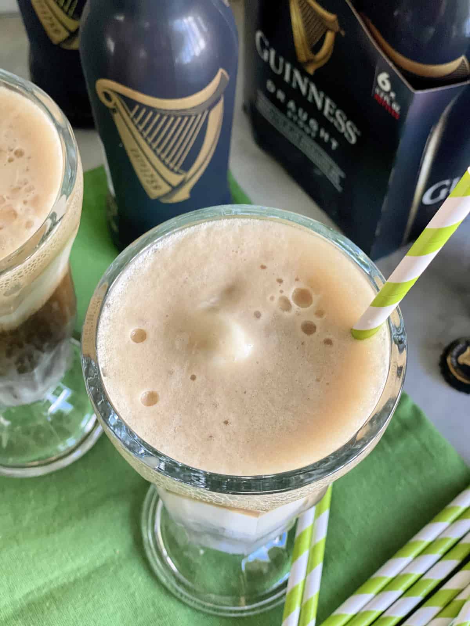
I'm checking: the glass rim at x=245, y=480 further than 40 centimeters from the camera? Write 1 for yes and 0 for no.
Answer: 0
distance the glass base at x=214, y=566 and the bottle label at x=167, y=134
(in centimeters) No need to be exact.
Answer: 18
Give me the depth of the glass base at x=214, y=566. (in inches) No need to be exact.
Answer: 16
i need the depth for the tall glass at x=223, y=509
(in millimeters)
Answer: 325
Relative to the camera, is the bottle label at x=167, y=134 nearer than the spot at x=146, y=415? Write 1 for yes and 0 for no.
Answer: 0
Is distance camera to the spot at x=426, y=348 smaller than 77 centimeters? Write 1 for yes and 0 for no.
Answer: 1
